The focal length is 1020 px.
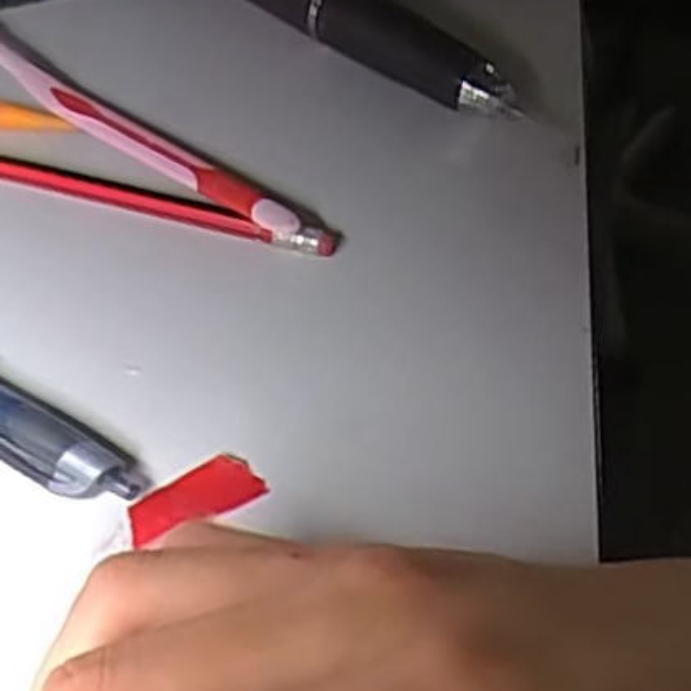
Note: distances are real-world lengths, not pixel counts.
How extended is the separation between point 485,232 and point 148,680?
0.195m

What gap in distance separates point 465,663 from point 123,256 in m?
0.192

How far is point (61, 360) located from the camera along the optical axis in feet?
0.917

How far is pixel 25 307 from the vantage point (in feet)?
0.952

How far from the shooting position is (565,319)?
287mm

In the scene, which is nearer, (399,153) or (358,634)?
(358,634)

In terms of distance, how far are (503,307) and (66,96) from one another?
0.529 feet

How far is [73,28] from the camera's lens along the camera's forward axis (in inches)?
14.67

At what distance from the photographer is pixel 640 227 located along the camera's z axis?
1469 mm

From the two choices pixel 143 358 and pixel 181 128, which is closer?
pixel 143 358

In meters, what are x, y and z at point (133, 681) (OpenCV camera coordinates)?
(-0.031, 0.049, 0.149)

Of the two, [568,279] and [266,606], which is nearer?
[266,606]

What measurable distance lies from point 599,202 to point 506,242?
3.888 feet

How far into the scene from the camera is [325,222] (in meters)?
0.312

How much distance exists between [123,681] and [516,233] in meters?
0.201

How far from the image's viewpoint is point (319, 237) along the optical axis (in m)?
0.297

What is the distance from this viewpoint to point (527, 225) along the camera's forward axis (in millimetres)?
313

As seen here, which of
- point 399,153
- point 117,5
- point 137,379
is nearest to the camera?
point 137,379

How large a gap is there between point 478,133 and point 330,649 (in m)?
0.220

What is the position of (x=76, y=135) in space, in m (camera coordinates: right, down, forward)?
(-0.087, -0.068, 0.329)

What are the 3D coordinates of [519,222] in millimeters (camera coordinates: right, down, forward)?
(54, -38, 314)

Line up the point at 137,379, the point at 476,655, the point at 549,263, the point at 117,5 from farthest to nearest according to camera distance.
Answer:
the point at 117,5, the point at 549,263, the point at 137,379, the point at 476,655

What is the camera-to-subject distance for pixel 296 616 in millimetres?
158
